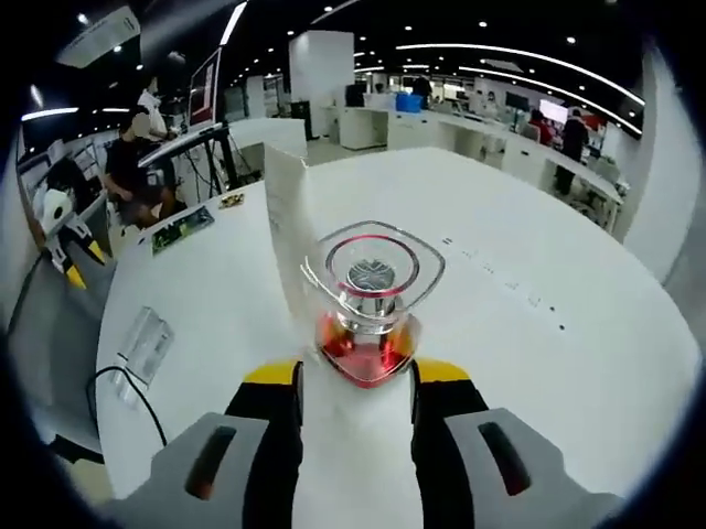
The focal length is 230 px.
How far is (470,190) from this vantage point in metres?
0.55

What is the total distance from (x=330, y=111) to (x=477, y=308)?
4.56 m

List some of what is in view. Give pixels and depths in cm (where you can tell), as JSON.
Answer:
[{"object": "white tube", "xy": [289, 208], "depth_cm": 11.2}, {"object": "red-collared pump bottle", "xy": [368, 303]}]

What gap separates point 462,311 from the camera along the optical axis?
259 mm

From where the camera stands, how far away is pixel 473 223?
1.373 ft

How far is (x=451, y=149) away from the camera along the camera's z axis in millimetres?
2433

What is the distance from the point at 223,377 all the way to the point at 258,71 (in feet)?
20.72

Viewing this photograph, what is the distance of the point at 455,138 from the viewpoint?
2.35 meters

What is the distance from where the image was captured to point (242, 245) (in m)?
0.37

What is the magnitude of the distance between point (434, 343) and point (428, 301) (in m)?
0.06

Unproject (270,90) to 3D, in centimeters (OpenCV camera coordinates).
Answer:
(-203.2, -410.1, 430.4)

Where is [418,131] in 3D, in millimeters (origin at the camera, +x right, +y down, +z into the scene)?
(730, -1467, 2315)

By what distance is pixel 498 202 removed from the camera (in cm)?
50.6

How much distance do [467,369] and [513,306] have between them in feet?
0.41

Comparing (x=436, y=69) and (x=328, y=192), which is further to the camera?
(x=436, y=69)

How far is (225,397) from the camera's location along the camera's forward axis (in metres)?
0.18

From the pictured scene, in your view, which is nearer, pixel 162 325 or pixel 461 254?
pixel 162 325

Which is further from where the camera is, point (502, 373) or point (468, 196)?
point (468, 196)
